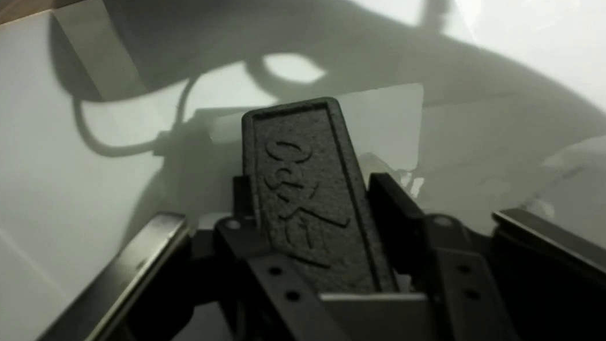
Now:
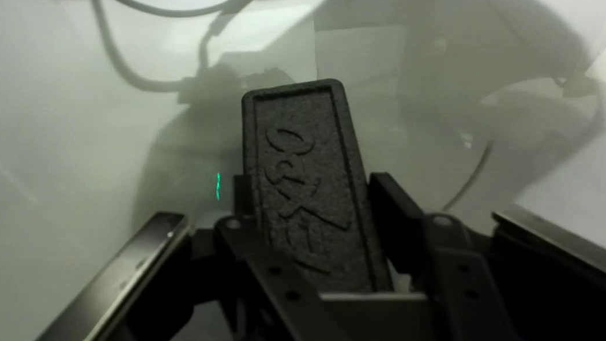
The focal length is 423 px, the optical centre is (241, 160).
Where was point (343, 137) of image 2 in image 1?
moved
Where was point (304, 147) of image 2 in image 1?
moved
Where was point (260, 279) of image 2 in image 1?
on the gripper
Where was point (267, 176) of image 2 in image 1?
moved
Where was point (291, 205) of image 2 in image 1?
moved
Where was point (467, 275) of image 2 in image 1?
on the gripper
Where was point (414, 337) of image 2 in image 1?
on the gripper
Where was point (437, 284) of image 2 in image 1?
on the gripper
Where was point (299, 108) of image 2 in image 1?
moved
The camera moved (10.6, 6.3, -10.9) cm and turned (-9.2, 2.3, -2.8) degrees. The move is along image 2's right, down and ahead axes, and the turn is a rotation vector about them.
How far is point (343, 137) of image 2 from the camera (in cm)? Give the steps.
In image 1: it moved, so can't triangulate
Depth by eye ≈ 17.9 cm
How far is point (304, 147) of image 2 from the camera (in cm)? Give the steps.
In image 1: it moved, so can't triangulate
Depth by eye ≈ 18.0 cm
